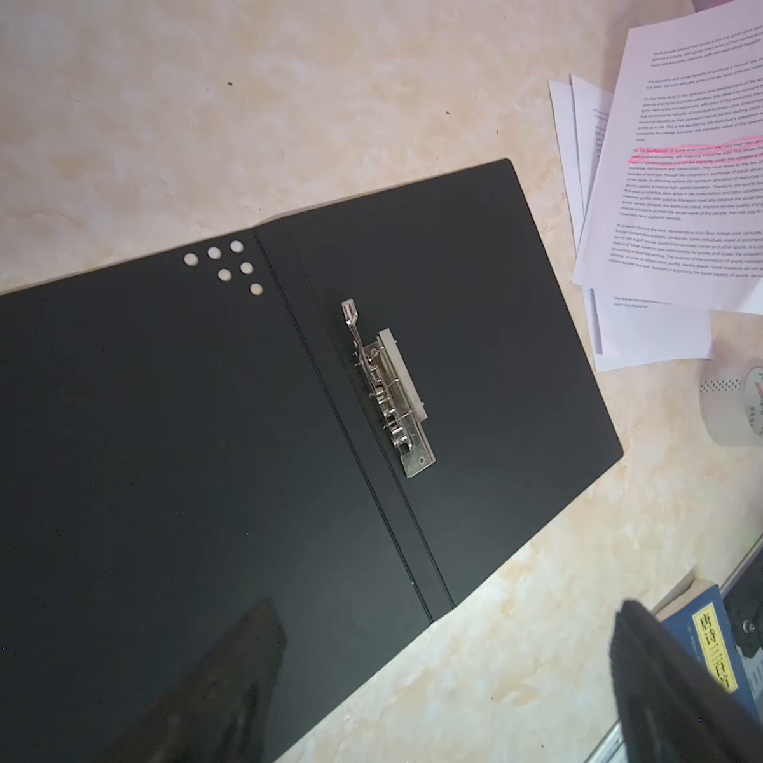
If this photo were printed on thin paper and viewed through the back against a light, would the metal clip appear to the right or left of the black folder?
Left.
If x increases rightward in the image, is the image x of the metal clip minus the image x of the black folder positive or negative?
Positive.
